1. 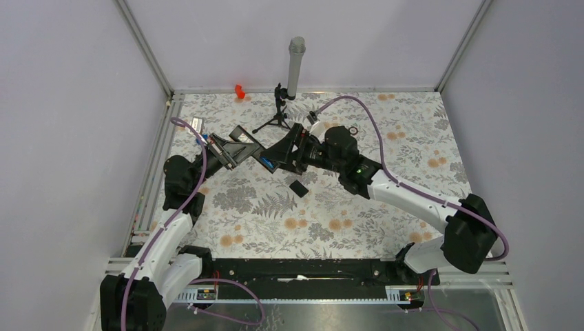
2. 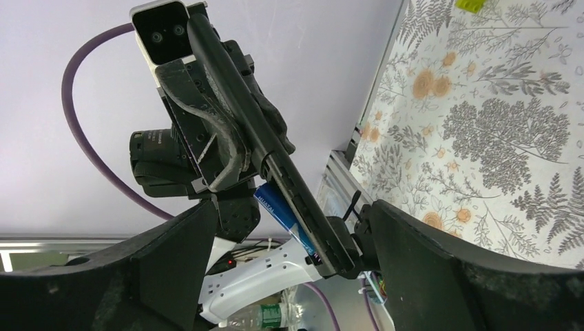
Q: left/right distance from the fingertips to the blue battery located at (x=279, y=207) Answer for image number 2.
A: left by 0.7 centimeters
